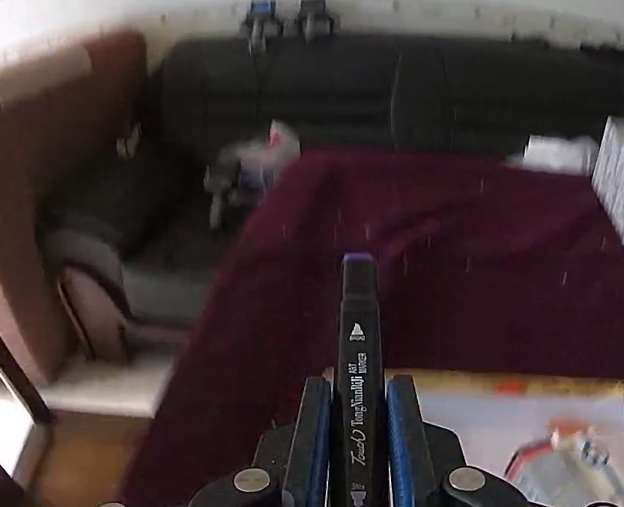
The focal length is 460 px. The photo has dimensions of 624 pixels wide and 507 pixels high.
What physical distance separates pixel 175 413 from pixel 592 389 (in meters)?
0.276

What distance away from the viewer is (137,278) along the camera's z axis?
1.102 meters

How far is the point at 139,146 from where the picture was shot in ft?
4.605

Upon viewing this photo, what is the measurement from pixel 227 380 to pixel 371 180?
36.3 cm

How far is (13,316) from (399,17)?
153.8 cm

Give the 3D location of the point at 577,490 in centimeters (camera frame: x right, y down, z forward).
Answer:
(14.4, 12.9, 19.6)

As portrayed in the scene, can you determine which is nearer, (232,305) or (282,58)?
(232,305)

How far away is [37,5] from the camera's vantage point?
1.492m

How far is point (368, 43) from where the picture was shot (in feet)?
4.454

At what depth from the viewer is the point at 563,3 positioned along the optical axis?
1.311m

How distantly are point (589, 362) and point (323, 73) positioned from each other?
1.244 metres

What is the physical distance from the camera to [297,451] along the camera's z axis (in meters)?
0.084

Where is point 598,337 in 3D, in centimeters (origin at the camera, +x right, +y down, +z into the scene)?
(24.2, 7.0, 33.1)

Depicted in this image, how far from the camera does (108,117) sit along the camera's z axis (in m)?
1.335

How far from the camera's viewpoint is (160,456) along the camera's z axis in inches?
10.11

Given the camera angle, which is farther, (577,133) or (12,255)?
(577,133)

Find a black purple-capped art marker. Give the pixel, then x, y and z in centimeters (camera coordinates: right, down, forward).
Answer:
(359, 443), at (1.0, 4.3, 9.7)
